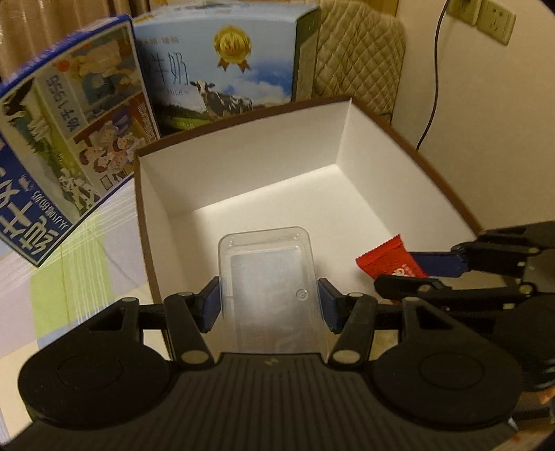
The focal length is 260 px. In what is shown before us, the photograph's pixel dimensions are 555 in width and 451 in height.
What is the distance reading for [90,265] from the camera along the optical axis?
0.882ft

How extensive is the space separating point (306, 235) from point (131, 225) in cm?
25.6

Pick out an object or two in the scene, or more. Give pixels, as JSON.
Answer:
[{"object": "clear plastic container", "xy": [269, 278]}]

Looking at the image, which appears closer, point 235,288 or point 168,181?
point 235,288

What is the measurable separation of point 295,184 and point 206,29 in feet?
0.75

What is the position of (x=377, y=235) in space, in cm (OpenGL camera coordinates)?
(13.0, -1.8, -30.1)

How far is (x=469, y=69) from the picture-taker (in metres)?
0.39

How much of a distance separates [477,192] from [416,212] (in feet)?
1.65

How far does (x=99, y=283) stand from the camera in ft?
0.84

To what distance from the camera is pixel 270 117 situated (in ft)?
0.82

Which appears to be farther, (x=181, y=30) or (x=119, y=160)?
(x=119, y=160)

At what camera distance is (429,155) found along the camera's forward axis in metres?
0.64

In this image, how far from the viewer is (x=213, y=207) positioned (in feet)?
1.04

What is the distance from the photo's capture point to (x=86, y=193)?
0.949 ft

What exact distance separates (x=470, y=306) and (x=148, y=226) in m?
0.21

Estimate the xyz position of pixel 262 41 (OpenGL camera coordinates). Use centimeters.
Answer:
(-1.0, 19.1, -22.7)

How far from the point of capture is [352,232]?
0.30 meters

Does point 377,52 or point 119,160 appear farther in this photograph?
point 377,52
